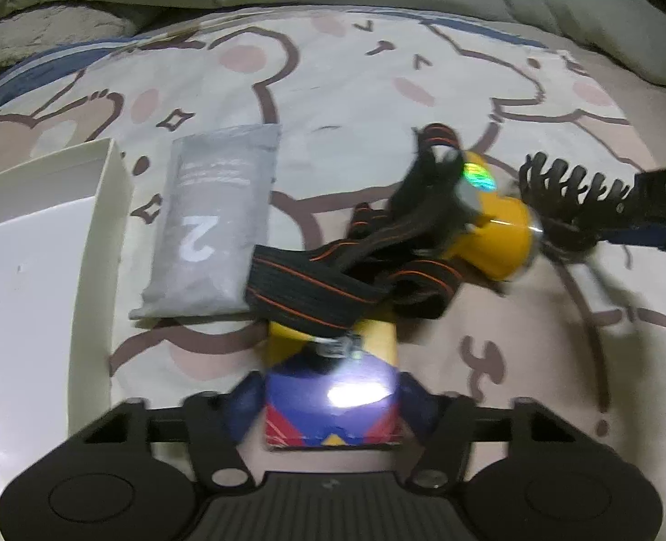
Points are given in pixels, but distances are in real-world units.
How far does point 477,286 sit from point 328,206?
0.102 meters

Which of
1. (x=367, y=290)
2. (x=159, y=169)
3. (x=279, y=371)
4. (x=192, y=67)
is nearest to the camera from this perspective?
(x=367, y=290)

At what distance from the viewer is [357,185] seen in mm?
220

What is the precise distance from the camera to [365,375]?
0.468 ft

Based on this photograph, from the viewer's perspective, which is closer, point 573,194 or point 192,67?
point 573,194

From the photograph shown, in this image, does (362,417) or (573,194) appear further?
(573,194)

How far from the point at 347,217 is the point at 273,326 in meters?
0.087

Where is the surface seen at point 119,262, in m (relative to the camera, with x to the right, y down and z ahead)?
(-0.136, -0.008, 0.187)

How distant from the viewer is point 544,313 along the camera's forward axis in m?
0.182

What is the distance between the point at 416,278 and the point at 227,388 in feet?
0.333

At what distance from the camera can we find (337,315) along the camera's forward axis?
11.7 cm

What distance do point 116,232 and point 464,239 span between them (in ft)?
0.672

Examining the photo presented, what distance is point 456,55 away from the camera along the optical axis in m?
0.316

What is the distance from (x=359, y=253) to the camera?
0.140 m

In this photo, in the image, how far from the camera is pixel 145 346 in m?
0.158

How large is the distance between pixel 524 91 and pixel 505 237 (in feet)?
0.927

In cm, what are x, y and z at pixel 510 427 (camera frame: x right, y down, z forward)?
(4.9, 4.2, 7.7)

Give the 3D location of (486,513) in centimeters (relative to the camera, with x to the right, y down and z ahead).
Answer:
(2.8, 4.2, 4.4)

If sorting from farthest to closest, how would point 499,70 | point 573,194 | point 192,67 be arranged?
point 499,70
point 192,67
point 573,194

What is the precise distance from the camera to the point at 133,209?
210mm

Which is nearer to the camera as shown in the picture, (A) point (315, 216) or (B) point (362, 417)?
(B) point (362, 417)

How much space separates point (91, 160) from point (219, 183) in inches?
4.19

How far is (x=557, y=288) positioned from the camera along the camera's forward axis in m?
0.192
